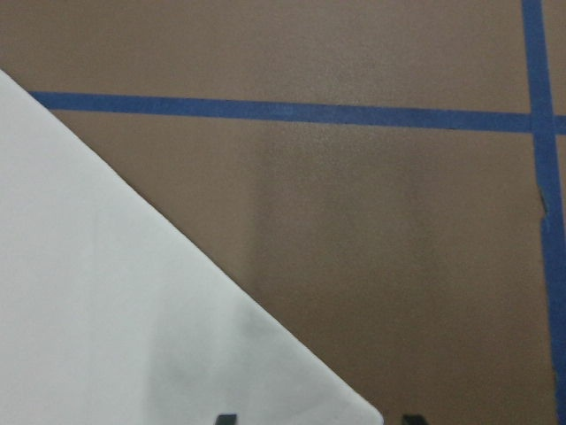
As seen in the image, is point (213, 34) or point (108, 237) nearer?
point (108, 237)

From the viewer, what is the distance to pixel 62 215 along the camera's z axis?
0.189 metres

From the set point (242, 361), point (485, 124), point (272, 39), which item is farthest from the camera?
point (272, 39)

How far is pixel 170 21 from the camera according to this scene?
219 millimetres

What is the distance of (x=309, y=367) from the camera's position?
16.1 centimetres

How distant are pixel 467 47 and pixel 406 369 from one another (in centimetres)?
15.4

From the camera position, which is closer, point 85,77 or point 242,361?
point 242,361

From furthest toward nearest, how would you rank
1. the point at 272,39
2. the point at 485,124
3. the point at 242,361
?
the point at 272,39 > the point at 485,124 > the point at 242,361

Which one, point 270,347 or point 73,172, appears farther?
point 73,172

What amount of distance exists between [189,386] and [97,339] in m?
0.044

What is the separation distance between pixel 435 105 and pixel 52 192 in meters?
0.185

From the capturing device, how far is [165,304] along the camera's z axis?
0.568 feet

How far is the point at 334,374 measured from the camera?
16.0 centimetres

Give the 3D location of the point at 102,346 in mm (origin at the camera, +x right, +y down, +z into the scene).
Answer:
(-75, 56, 170)

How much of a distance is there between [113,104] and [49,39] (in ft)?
0.196

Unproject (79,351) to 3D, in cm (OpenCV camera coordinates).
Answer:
(-8.5, 5.8, 17.0)

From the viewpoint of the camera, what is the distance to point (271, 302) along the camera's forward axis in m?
0.171

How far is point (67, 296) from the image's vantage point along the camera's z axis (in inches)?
6.98

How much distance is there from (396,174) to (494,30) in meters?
0.093

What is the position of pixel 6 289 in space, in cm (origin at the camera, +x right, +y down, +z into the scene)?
(-12.3, 3.5, 18.0)

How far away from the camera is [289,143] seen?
0.192 metres

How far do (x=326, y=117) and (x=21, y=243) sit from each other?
152 millimetres

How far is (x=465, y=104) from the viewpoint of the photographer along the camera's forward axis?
0.192 metres
